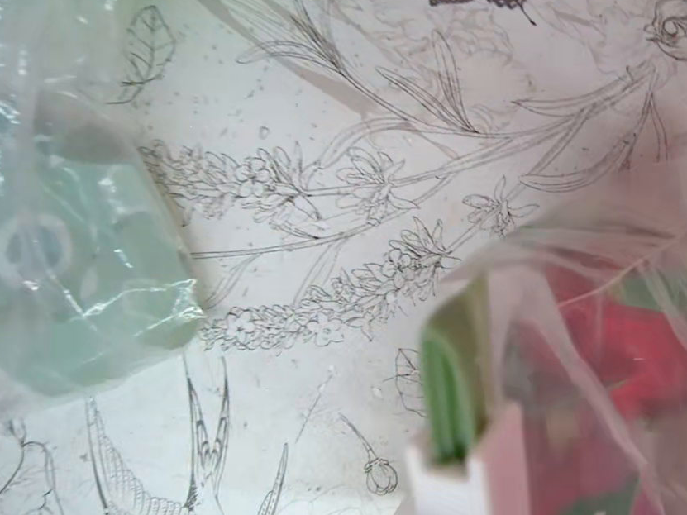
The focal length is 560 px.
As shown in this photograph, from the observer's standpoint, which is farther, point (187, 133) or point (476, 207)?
point (187, 133)

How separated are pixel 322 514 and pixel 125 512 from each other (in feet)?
0.389

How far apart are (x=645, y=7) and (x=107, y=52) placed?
0.329m

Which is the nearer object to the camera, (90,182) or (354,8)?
(354,8)

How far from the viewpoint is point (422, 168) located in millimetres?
348

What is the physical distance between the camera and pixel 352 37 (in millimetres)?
358

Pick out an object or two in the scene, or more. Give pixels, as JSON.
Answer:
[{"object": "white slider", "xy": [456, 499]}, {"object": "pink dragon fruit", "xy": [592, 353]}]

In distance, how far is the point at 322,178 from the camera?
0.359 meters

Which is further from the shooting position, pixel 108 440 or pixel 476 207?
pixel 108 440

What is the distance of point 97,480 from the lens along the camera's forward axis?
378 millimetres

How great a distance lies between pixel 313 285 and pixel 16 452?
0.654ft

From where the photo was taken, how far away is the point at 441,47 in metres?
0.348

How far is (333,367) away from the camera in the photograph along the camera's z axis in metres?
0.354

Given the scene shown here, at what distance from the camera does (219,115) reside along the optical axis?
1.215 feet

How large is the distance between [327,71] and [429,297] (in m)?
0.143

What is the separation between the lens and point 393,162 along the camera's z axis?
13.83 inches

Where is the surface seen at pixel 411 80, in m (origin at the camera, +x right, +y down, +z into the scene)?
(0.045, -0.102, 0.351)

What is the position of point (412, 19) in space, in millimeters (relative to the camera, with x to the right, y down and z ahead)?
(45, -137, 351)
